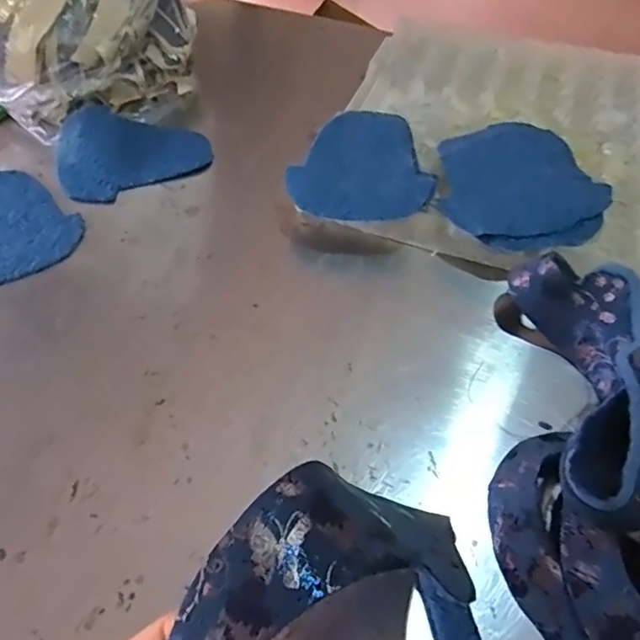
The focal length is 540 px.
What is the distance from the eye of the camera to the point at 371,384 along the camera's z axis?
40.3 centimetres

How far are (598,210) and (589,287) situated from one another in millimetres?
106

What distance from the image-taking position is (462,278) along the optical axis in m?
0.47

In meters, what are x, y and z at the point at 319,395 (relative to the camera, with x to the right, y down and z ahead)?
(0.000, 0.055, 0.397)

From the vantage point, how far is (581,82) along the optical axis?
0.63 m

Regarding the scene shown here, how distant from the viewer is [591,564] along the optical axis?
0.30m

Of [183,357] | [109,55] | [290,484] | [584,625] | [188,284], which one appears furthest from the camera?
[109,55]

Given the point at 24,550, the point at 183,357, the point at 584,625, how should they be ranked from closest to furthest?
the point at 584,625 < the point at 24,550 < the point at 183,357

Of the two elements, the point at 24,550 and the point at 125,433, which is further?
the point at 125,433

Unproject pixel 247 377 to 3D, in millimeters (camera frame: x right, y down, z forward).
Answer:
(-55, 43, 408)

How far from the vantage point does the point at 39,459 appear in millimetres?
373

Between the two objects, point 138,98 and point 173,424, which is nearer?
point 173,424

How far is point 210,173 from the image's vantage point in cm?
56.9

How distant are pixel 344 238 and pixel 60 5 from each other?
0.38 meters

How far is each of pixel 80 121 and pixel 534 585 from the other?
0.60 m

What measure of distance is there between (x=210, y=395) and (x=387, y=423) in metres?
0.13

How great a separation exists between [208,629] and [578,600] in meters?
0.22

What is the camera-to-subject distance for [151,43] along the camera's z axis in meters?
0.62

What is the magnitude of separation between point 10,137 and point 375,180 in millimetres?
434

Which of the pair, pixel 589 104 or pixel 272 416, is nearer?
pixel 272 416

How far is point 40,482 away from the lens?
0.36 m

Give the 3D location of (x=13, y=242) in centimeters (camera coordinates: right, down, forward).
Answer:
(-28.3, -7.1, 50.2)

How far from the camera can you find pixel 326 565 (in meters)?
0.19
